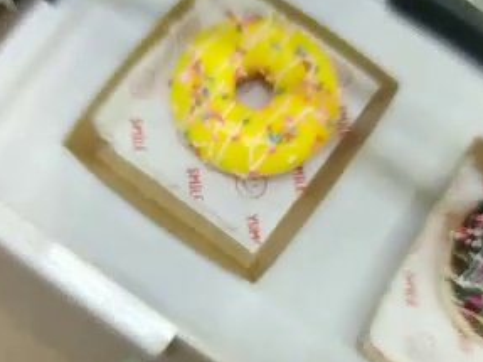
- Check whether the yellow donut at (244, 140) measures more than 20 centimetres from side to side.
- No.
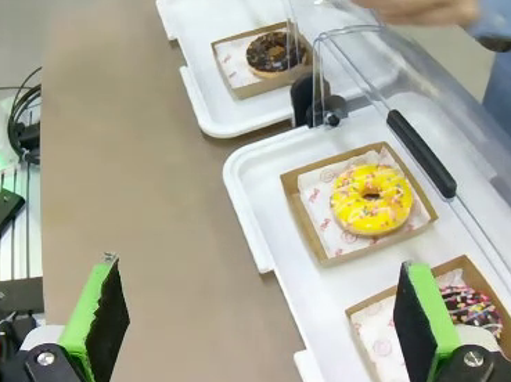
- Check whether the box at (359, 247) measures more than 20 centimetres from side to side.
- No.
